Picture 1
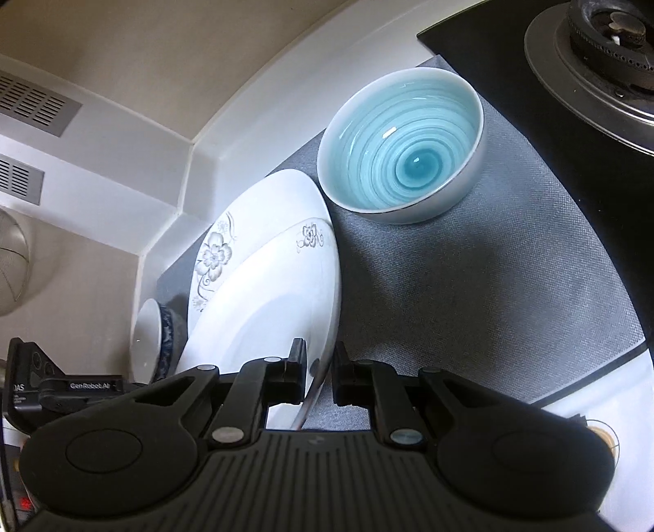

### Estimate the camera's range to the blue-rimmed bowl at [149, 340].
31 cm

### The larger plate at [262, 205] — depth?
28 cm

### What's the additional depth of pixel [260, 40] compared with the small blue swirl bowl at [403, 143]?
9 cm

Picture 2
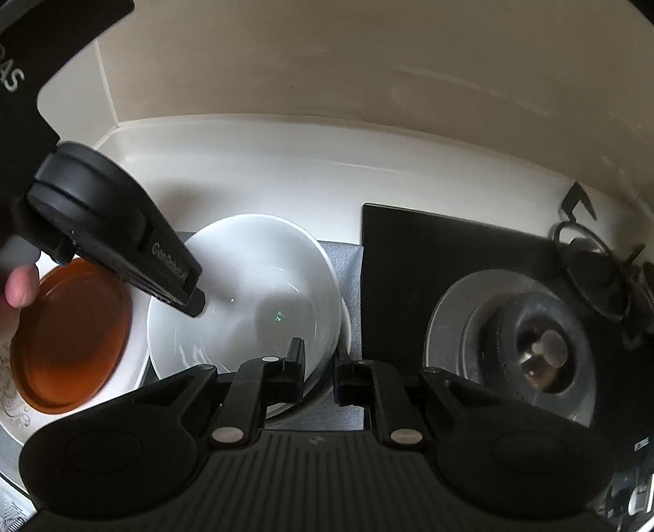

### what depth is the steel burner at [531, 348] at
18 cm

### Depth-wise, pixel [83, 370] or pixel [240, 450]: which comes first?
pixel [240, 450]

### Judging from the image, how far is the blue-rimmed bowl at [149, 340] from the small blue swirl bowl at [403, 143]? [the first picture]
33 cm

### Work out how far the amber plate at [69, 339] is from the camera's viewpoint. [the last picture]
19 cm

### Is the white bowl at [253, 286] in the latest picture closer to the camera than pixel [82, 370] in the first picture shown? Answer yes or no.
yes

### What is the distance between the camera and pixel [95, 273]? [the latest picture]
22 cm

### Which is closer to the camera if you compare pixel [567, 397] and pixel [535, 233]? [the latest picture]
pixel [567, 397]

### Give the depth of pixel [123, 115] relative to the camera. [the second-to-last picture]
33 cm

